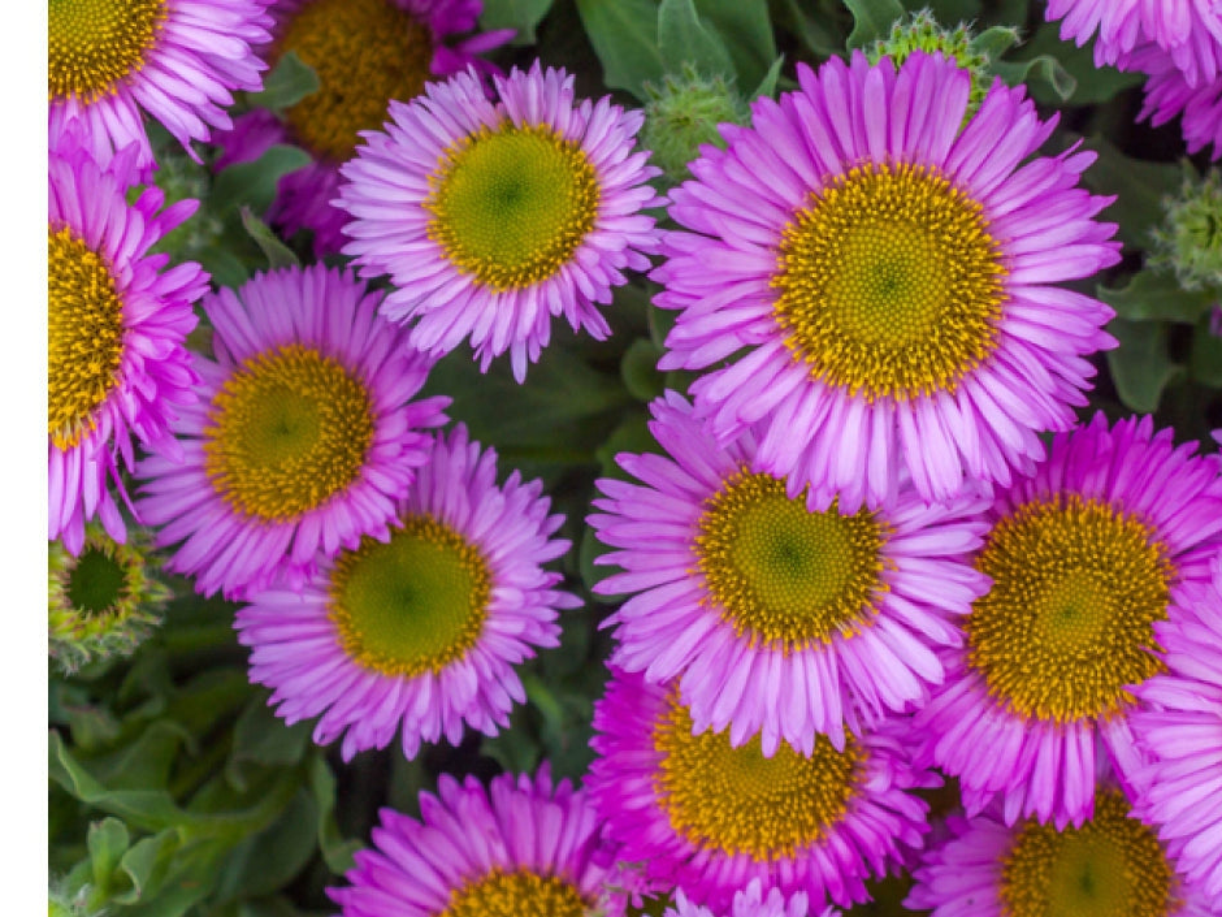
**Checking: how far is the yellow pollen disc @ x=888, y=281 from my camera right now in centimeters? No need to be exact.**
about 21 cm

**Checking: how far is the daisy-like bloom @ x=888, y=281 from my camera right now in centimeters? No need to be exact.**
about 21 cm

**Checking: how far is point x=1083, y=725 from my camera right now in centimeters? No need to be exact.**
about 22 cm

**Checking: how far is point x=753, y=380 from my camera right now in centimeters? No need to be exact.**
about 21 cm

